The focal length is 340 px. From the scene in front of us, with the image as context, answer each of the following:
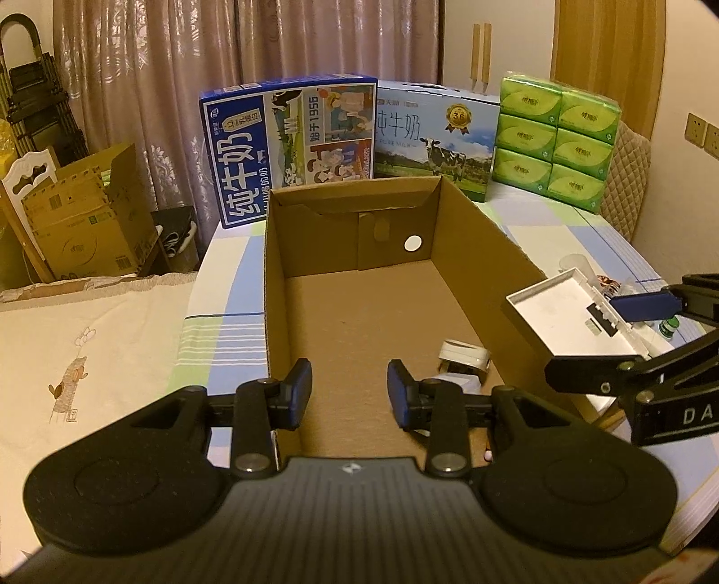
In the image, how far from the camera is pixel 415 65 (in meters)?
1.30

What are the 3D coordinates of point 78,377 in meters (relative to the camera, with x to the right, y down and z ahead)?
(-0.668, 0.227, 0.597)

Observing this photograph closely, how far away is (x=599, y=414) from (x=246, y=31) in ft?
5.02

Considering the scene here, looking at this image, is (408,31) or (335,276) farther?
(408,31)

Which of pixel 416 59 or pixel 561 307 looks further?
pixel 416 59

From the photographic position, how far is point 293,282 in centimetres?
43.1

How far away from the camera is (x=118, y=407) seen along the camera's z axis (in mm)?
549

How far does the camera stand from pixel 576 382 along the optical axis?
12.8 cm

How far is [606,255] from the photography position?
0.48 meters

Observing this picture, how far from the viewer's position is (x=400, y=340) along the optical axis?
0.36 metres

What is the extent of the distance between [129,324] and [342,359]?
2.278 ft

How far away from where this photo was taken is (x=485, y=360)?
0.951 feet

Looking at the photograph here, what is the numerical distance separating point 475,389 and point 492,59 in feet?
3.48

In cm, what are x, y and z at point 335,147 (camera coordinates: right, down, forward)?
(-2.7, -22.5, 52.2)

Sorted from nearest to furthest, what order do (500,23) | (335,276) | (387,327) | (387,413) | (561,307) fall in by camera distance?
(561,307) → (387,413) → (387,327) → (335,276) → (500,23)

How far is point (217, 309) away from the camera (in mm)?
399

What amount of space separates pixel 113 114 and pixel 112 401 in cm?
140.7

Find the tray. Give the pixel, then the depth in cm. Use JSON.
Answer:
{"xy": [570, 315], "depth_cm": 18.1}

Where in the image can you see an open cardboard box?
[279,279]
